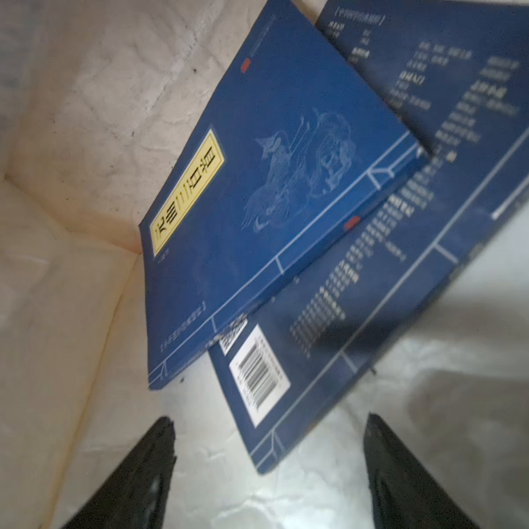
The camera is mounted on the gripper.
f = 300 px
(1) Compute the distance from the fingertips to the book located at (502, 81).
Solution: Around 5.1 in
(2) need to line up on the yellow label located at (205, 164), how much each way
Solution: 1.8 in to the left, then 2.1 in up
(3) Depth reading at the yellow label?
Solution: Around 8.0 in
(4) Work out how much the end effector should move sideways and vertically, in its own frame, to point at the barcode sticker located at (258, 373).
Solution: 0.2 in to the left, then 1.0 in down
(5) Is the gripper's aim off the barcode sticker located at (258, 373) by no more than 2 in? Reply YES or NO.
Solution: YES
